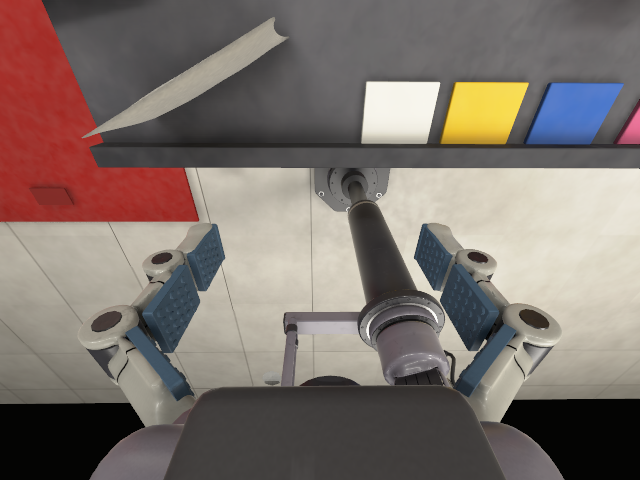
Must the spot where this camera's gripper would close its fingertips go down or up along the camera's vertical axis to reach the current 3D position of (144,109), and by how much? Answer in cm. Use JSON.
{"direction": "up", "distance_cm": 13.1}

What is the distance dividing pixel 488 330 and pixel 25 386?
3.70m

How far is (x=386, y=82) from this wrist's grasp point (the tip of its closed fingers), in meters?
0.30

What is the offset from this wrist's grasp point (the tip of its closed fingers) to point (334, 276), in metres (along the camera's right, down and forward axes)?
(0.092, 0.231, 1.477)

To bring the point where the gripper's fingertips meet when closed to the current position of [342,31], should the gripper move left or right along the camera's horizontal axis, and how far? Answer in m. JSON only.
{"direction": "right", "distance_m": 0.028}

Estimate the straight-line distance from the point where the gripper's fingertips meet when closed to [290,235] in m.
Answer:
1.32

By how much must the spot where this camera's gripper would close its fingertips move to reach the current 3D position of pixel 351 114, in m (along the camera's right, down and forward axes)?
(0.045, -0.181, 0.230)

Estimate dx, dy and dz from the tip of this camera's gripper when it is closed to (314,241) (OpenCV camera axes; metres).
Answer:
(-0.032, 0.009, 1.331)

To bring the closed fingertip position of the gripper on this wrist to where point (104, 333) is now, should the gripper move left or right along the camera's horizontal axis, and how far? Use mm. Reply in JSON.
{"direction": "left", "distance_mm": 63}

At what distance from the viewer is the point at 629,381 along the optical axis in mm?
2344

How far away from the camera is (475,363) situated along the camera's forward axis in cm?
6.9

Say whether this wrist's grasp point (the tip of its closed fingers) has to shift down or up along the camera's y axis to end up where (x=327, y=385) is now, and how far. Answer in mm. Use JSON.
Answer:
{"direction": "down", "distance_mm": 18}

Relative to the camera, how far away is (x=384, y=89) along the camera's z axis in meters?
0.35

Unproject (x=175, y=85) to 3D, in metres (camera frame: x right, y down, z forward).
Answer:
(-0.136, -0.145, 0.240)

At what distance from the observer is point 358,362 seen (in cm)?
213.5

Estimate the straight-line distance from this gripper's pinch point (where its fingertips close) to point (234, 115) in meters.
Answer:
0.32

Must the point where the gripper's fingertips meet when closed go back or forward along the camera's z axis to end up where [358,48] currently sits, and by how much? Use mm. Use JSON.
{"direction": "forward", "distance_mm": 188}

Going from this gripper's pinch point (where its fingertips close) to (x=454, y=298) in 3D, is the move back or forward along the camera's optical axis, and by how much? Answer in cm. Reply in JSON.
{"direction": "back", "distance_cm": 3.5}

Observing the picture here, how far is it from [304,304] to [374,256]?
1.23m

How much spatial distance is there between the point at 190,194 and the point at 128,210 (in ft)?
1.16
